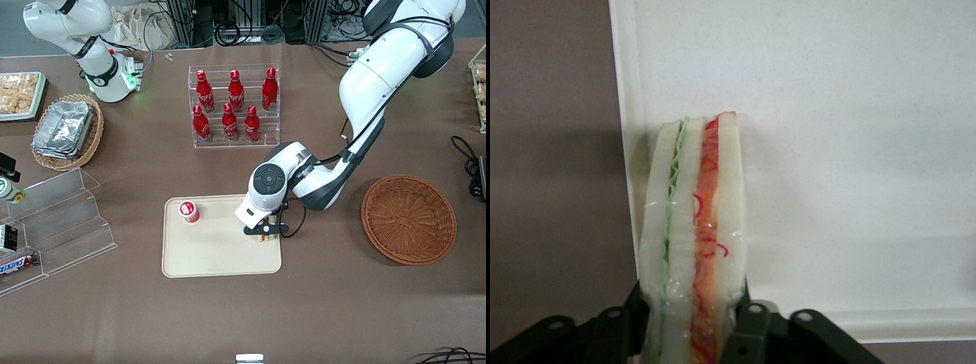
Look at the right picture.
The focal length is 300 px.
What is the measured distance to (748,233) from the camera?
8.16 inches

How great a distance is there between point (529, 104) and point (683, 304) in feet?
0.526

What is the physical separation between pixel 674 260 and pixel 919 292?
0.652 feet

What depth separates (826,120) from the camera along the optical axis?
189 mm

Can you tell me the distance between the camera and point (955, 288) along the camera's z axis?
222 mm

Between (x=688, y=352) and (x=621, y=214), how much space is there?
118 mm

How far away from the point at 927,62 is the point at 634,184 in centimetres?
20.2

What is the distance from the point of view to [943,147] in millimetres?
195

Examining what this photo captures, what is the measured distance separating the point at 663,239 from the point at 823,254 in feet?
0.419

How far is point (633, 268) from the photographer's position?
0.214m

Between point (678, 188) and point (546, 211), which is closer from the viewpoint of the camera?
point (678, 188)

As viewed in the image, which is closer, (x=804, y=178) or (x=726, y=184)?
(x=726, y=184)

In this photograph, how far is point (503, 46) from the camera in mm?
175

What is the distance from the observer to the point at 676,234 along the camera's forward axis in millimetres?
132

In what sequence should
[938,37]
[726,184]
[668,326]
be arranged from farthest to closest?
[938,37] > [726,184] > [668,326]

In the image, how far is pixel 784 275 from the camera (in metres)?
0.216

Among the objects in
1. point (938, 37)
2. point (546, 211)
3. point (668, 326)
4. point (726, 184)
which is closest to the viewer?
point (668, 326)

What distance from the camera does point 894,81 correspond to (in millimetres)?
184

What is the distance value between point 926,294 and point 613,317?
0.737 ft

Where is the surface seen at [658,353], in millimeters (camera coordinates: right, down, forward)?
(-30, 65, 113)

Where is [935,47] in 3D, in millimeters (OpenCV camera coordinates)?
(123, -85, 180)

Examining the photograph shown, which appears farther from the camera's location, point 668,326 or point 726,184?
point 726,184

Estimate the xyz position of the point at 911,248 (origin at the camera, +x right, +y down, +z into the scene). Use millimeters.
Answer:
(128, 46, 213)
